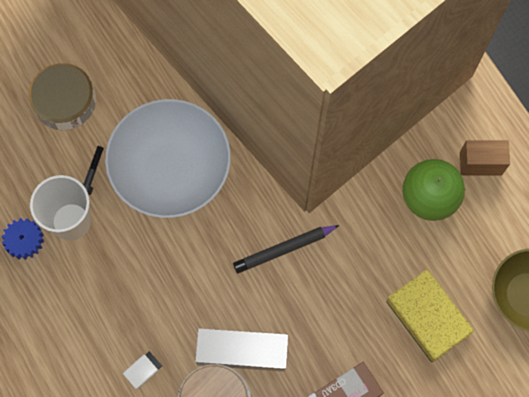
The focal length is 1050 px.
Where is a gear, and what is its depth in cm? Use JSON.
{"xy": [17, 241], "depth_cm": 133.9}
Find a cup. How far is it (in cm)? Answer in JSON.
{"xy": [62, 207], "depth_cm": 136.6}
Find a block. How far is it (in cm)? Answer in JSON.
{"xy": [484, 157], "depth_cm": 134.3}
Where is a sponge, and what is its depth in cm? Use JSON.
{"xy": [429, 315], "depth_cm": 130.4}
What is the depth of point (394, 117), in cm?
127.0
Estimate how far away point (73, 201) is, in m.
1.357
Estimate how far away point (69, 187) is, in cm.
131.7
